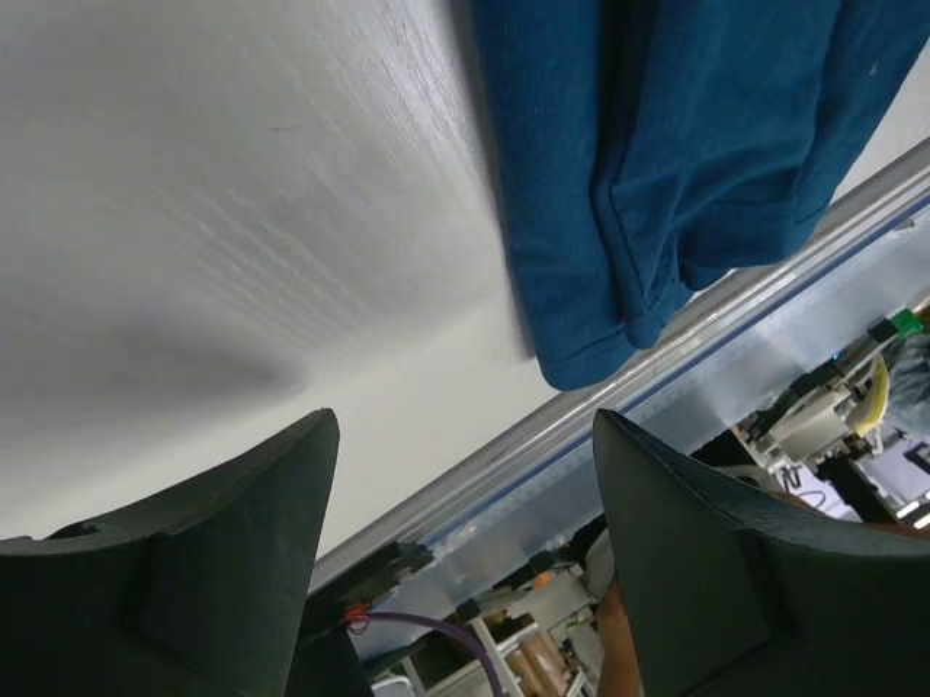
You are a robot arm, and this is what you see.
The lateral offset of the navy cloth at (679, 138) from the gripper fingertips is 1.9 inches right.
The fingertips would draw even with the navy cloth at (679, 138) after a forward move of 1.1 inches.
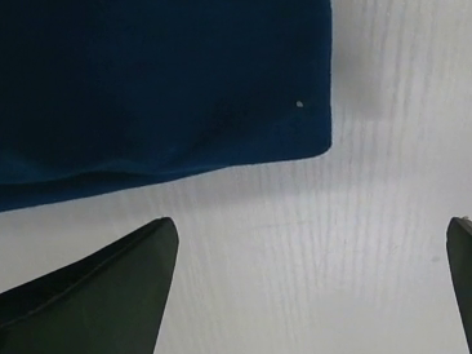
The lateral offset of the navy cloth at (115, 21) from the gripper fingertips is 1.8 inches left.
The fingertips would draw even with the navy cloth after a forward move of 1.1 inches.
